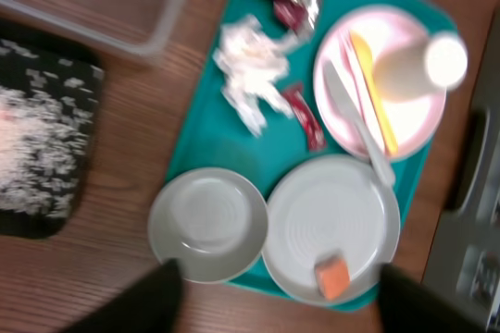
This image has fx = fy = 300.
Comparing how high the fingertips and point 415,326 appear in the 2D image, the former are higher.
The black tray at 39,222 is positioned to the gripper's left.
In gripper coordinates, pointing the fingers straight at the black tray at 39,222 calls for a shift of 250 millimeters left and 115 millimeters down.
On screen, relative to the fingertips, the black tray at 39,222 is higher.
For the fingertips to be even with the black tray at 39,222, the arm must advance 181 millimeters.
